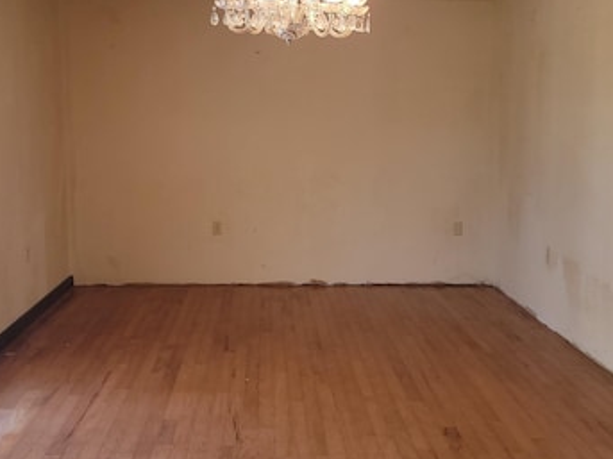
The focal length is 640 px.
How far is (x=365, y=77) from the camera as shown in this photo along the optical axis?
512 cm

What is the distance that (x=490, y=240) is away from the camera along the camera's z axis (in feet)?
17.8

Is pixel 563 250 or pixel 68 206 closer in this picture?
pixel 563 250

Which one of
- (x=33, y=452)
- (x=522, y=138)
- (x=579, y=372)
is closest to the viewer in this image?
(x=33, y=452)

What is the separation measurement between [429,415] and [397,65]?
9.58ft

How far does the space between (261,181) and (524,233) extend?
2018 millimetres

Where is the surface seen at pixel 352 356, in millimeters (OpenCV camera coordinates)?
(261, 737, 3914)

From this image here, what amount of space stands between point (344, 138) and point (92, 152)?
6.76 feet

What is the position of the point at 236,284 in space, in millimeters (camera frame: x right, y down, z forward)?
(-584, 447, 5300)

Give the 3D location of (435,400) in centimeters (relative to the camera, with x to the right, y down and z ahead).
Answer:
(63, 84, 337)

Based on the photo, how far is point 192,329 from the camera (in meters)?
4.29

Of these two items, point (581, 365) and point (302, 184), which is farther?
point (302, 184)

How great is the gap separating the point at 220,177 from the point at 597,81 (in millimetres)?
2787

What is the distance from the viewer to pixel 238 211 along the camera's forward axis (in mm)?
5236

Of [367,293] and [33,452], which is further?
[367,293]

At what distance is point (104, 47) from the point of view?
4878mm

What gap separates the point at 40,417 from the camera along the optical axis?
119 inches

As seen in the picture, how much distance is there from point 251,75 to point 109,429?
303 centimetres

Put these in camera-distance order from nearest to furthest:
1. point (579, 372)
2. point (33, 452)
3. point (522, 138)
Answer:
point (33, 452), point (579, 372), point (522, 138)

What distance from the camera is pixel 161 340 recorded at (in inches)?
161

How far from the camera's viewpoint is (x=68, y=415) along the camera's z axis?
10.0 ft

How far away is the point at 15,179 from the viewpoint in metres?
3.97

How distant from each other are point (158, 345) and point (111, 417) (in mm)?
947
